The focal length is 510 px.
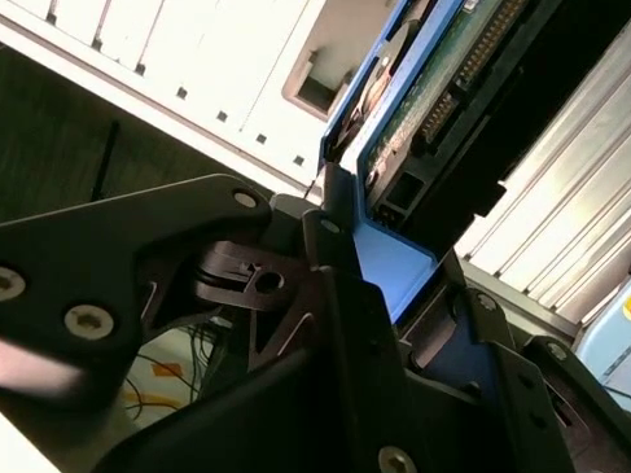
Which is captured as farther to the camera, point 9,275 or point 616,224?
point 616,224

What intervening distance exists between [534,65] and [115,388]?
0.102 meters

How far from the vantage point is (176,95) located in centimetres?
46.9

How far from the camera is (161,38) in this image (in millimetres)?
446

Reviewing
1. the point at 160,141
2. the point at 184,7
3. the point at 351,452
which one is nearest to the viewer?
the point at 351,452

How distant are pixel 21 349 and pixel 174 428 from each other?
0.069 feet

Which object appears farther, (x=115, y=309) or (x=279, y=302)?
(x=279, y=302)

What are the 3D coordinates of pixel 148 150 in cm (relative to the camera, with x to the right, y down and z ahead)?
(-43.4, -22.2, 136.5)

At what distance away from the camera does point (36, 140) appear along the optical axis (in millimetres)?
1381

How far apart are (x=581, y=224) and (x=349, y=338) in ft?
1.594

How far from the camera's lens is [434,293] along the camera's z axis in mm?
134

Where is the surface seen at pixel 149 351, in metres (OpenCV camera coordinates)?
(-0.488, 0.341, 1.517)

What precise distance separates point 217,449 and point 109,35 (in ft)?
1.516

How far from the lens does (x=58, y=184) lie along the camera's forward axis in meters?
1.437

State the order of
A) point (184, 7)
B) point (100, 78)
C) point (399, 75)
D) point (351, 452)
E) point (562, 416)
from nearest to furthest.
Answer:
point (351, 452)
point (562, 416)
point (399, 75)
point (184, 7)
point (100, 78)

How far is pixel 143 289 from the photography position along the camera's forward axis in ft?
0.295

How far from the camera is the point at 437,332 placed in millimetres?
126

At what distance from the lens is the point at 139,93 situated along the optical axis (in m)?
0.474

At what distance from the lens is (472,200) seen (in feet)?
0.413

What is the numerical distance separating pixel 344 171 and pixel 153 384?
1581 millimetres

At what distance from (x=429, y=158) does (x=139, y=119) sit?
1.323 meters

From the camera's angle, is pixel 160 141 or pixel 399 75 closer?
pixel 399 75

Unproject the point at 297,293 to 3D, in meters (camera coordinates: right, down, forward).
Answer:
(-0.004, 0.012, 0.103)
